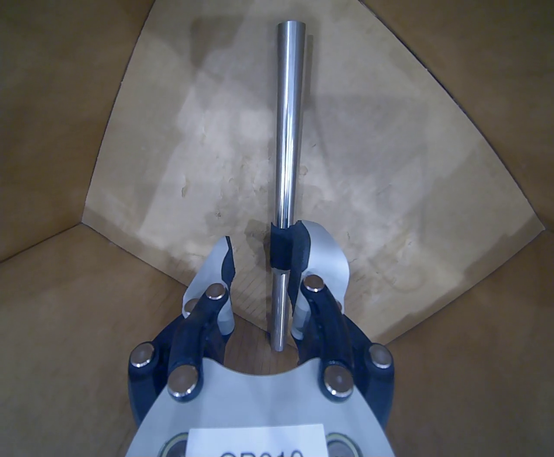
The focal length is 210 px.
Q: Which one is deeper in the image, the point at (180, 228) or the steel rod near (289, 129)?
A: The point at (180, 228).
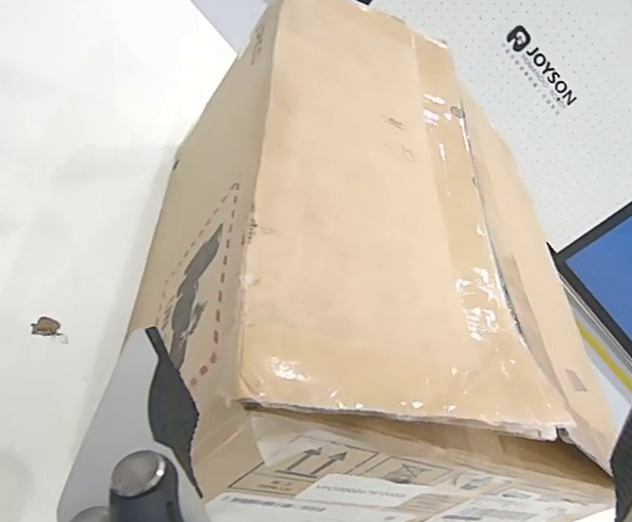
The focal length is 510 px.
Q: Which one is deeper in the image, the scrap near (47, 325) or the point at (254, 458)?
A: The scrap near (47, 325).
